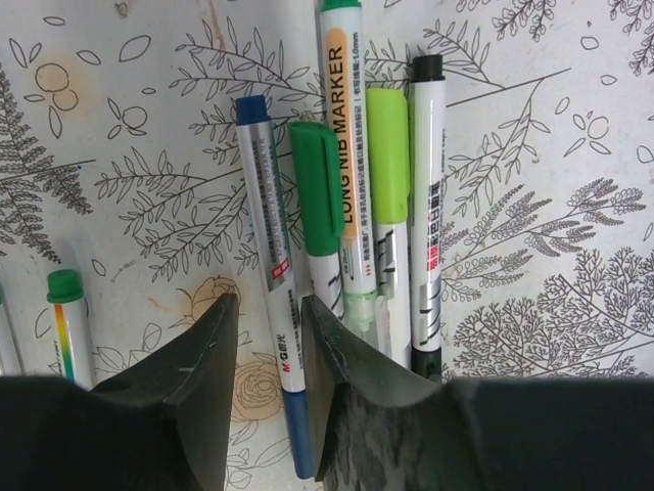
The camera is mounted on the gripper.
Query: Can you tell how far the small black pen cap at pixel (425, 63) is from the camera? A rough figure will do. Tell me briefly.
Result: Maybe 13 centimetres.
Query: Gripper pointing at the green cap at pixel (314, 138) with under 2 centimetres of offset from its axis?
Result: No.
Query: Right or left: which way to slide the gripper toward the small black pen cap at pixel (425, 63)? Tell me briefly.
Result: Right, no doubt.
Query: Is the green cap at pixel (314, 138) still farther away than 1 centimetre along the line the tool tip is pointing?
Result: Yes.
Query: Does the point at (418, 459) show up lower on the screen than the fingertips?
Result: Yes.
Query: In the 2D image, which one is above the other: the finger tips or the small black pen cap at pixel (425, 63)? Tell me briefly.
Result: The small black pen cap at pixel (425, 63) appears above the finger tips in the 2D image.
